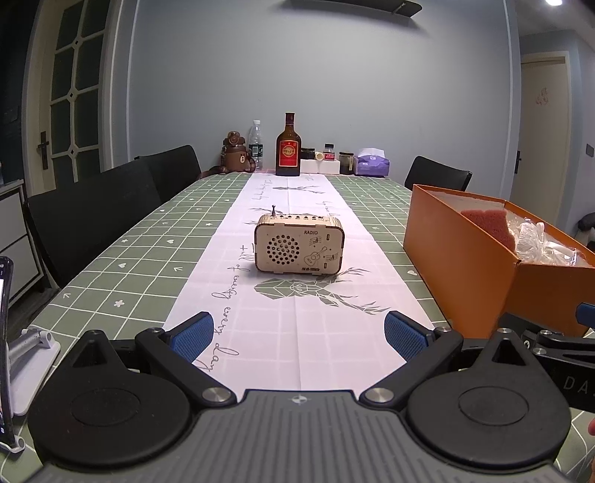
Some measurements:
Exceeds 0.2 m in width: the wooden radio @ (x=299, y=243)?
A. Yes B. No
B. No
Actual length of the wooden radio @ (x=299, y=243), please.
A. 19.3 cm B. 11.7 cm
B. 11.7 cm
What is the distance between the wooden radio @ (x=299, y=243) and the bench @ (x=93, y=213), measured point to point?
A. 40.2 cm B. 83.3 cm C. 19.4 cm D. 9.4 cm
A. 40.2 cm
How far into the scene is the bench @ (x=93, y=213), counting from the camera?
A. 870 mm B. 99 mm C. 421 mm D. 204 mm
C. 421 mm
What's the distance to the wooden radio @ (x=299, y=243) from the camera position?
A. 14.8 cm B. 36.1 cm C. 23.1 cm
B. 36.1 cm
